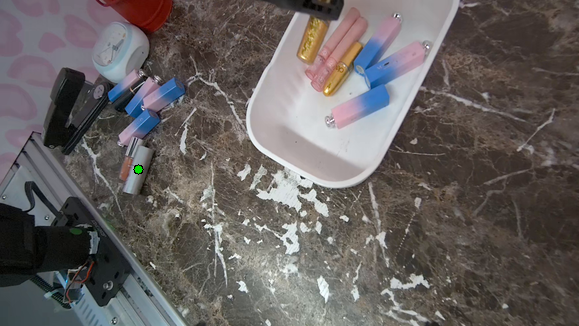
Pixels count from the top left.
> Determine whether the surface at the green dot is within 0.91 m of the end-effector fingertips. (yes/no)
yes
